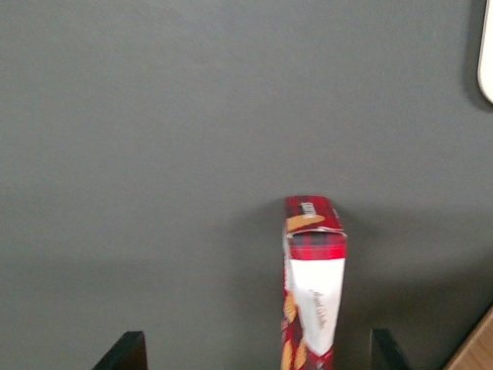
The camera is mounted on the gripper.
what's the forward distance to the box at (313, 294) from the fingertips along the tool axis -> 10.5 centimetres
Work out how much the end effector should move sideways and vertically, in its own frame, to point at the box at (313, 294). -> 3.3 centimetres right / 2.4 centimetres down
